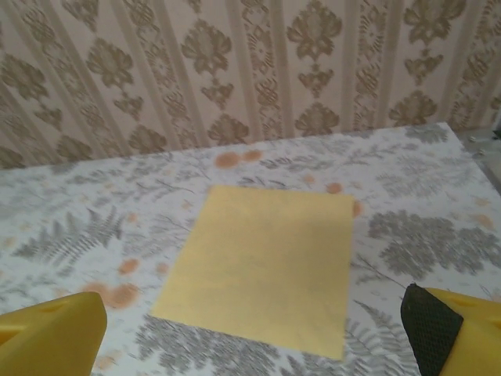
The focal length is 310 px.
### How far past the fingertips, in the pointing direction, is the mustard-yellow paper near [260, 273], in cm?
19.4 cm from the fingertips.

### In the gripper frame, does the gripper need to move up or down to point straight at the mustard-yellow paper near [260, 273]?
Shift down.

